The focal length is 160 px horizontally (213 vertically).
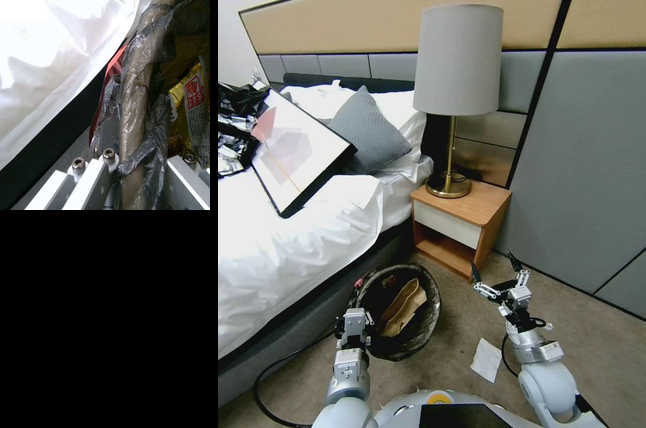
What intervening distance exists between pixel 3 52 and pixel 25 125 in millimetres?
93

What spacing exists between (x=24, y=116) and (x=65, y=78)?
0.083m

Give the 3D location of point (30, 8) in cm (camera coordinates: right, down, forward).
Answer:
(-11.0, -10.7, 24.1)

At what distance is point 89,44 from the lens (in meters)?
0.305

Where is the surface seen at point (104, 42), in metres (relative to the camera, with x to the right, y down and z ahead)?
(-0.002, -0.093, 0.320)

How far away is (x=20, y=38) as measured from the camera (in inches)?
9.41

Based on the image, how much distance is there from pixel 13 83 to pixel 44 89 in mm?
46

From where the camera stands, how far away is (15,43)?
237 mm

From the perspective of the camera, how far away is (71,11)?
27.2 centimetres

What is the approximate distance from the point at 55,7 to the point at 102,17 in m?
0.087

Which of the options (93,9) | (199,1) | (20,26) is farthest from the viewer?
(93,9)

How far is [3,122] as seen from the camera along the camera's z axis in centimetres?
25.3

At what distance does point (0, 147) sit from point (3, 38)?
0.126 m

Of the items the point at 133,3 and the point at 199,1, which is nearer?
the point at 199,1

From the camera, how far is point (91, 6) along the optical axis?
0.942ft

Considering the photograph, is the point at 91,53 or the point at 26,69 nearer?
the point at 26,69

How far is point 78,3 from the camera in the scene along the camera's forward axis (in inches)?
10.85

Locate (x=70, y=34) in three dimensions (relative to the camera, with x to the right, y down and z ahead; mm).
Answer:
(-59, -91, 279)

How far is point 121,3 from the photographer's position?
316mm

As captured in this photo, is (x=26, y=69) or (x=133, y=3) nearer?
(x=26, y=69)

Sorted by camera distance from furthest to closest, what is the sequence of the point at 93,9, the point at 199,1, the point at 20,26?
the point at 93,9 → the point at 20,26 → the point at 199,1

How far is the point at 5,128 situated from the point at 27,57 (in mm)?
91

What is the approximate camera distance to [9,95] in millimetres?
248
